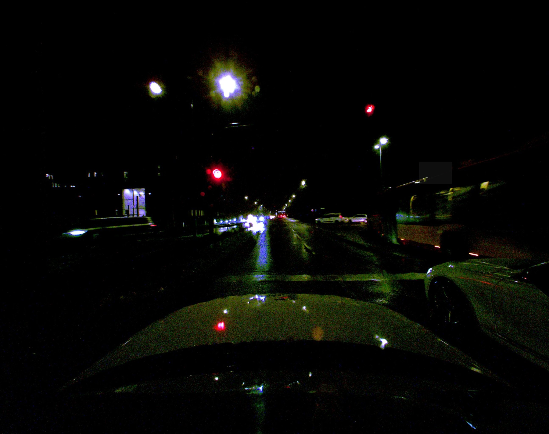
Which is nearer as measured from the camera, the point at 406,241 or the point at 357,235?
the point at 406,241

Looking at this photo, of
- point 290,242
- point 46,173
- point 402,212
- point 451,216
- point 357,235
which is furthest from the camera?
point 357,235

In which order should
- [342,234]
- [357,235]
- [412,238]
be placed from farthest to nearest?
[342,234], [357,235], [412,238]

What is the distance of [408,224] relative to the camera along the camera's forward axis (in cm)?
836

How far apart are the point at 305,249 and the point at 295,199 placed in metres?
60.7

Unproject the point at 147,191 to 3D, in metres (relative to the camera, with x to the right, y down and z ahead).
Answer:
(-27.21, -5.08, 42.64)

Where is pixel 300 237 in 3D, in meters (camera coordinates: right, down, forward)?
(1.56, 1.52, 14.58)

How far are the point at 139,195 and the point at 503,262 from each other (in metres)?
34.4

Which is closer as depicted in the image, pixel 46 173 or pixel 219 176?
pixel 46 173

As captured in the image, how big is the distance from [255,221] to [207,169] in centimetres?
4153

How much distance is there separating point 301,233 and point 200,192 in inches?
2055

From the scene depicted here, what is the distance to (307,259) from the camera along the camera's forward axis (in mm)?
7342

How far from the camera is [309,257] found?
302 inches

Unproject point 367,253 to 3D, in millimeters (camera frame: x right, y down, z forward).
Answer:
(3559, 1477, 8182)

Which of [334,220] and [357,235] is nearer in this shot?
[357,235]

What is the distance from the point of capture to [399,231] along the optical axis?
9103 mm

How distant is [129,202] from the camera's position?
2802 cm

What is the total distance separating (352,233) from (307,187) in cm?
4314

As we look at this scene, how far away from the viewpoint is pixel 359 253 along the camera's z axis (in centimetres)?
828

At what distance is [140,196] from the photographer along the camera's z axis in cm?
2871

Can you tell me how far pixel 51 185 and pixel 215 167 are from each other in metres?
6.13

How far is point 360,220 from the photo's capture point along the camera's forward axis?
34.9m

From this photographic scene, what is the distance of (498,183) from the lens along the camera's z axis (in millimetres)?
4606
